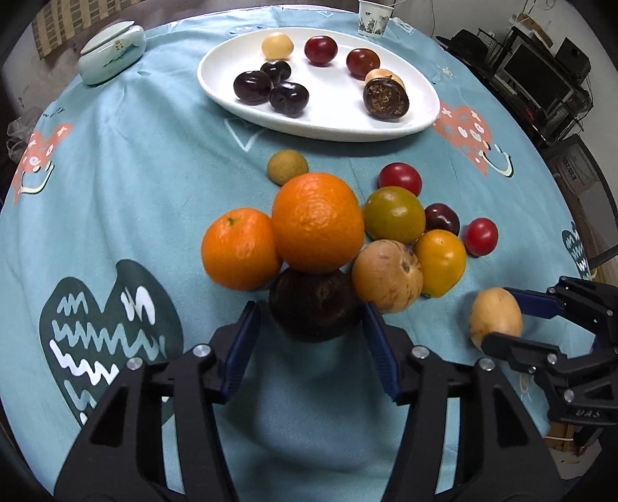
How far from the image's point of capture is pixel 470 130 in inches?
9.11

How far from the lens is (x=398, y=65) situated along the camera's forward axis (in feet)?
0.745

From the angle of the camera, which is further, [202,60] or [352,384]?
[202,60]

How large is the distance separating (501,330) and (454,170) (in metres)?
0.161

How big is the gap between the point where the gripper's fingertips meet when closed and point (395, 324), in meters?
0.055

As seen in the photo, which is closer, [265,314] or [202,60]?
[265,314]

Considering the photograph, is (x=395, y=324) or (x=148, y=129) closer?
(x=395, y=324)

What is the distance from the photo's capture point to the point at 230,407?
10.2 cm

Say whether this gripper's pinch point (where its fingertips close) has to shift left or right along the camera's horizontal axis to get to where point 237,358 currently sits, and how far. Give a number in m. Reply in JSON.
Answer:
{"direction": "left", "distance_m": 0.026}

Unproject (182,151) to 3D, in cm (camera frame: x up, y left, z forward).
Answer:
(7.5, 10.2, 16.1)

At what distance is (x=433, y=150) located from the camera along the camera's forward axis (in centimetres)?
20.0

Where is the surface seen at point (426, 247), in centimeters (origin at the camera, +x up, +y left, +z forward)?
(-0.1, -7.0, 12.8)

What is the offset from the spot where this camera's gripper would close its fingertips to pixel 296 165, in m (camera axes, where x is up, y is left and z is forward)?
(0.087, 0.008, 0.018)

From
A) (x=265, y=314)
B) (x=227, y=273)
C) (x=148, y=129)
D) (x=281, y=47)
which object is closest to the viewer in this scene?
(x=227, y=273)

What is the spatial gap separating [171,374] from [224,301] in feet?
0.206

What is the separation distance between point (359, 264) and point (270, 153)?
107 millimetres

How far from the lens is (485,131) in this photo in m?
0.241

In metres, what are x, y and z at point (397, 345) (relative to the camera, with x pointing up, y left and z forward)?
(-0.038, -0.034, 0.081)

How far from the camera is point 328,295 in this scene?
0.359 feet

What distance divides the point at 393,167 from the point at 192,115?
17.8cm

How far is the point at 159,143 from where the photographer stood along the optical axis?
0.161 m

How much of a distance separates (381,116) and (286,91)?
0.290 ft

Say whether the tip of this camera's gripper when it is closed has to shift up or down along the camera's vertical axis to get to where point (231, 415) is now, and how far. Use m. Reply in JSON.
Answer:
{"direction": "down", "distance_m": 0.058}

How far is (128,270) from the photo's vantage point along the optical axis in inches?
4.27

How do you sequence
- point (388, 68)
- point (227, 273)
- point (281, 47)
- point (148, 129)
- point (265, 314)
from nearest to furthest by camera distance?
point (227, 273), point (265, 314), point (148, 129), point (281, 47), point (388, 68)

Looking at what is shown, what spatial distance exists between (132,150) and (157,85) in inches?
4.36

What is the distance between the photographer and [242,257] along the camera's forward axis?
0.105m
